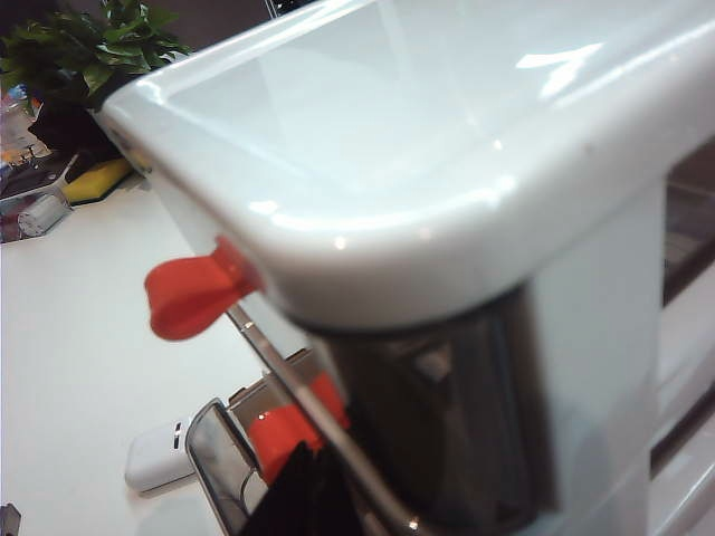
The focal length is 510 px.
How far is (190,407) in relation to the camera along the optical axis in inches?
15.71

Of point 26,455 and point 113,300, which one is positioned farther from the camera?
point 113,300

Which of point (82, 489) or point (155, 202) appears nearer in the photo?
point (82, 489)

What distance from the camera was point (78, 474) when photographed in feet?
1.239

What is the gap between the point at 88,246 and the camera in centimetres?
72.0

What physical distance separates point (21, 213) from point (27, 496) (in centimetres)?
59.0

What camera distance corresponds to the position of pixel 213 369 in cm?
42.7

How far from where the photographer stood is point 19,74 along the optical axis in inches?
29.80

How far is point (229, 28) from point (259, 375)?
3.450 feet

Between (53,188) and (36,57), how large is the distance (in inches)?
8.74

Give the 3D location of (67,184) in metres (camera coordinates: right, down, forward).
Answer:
(-0.520, -0.143, 0.897)

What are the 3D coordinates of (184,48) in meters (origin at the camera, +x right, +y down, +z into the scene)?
(-0.280, -0.341, 0.799)

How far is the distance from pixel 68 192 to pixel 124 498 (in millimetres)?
698

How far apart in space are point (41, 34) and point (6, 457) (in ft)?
2.016

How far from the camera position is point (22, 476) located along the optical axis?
1.285ft

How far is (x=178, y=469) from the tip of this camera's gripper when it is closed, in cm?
28.2

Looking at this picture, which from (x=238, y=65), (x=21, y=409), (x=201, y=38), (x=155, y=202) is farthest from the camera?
(x=201, y=38)

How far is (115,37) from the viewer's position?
0.732 meters

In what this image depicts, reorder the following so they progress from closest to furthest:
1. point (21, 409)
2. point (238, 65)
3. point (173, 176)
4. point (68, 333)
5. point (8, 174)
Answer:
point (173, 176), point (238, 65), point (21, 409), point (68, 333), point (8, 174)

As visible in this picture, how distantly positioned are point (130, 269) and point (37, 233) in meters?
0.310

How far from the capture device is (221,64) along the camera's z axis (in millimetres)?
131

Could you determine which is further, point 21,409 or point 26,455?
point 21,409

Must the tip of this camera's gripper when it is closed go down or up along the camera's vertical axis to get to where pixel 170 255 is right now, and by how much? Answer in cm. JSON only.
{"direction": "up", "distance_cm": 5.1}

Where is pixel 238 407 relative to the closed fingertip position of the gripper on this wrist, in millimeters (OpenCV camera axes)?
(-52, 32, 153)

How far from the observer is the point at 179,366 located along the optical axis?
444 mm

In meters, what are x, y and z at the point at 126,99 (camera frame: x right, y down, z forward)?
(-0.059, -0.041, 0.126)
